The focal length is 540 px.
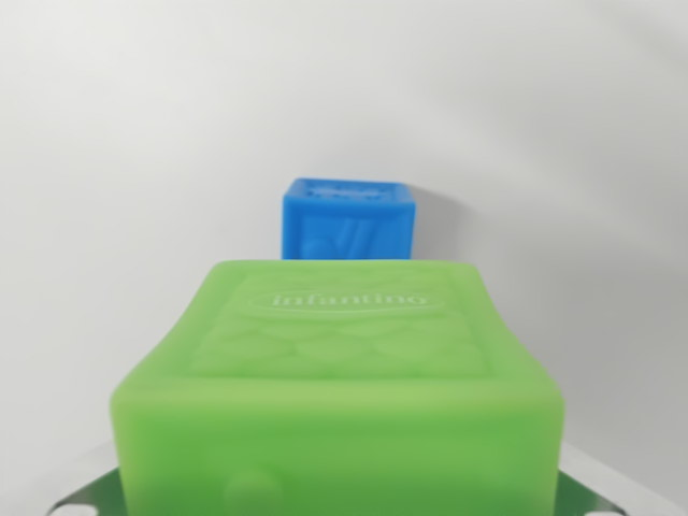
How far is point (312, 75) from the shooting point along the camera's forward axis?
0.249 meters

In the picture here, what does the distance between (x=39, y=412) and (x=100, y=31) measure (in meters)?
0.199

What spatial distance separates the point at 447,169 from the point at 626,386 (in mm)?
152

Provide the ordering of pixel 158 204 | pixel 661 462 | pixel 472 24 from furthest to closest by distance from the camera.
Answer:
pixel 661 462 > pixel 158 204 > pixel 472 24

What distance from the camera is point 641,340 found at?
0.931 feet

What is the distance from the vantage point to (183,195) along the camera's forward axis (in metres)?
0.264

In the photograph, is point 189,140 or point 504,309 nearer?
point 189,140

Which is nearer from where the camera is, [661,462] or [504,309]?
[504,309]

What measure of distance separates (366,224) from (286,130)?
7.0 cm

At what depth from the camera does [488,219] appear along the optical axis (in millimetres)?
267

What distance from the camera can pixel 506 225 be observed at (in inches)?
10.55

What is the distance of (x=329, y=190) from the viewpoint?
9.31 inches

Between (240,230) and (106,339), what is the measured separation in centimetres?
9.2

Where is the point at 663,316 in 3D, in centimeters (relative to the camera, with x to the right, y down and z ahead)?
(15.9, 2.9, 28.0)

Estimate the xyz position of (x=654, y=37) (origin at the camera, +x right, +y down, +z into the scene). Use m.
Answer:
(0.134, -0.099, 0.244)

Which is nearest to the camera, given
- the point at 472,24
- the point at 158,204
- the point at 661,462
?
the point at 472,24

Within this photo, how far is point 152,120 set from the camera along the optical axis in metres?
0.255

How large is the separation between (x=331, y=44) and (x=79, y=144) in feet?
0.417

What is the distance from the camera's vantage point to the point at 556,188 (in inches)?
10.35

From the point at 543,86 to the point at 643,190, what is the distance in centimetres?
7.1

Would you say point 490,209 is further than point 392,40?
Yes

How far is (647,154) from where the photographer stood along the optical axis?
0.258 m

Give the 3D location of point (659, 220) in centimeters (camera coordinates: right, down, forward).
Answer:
(14.9, -1.9, 26.7)
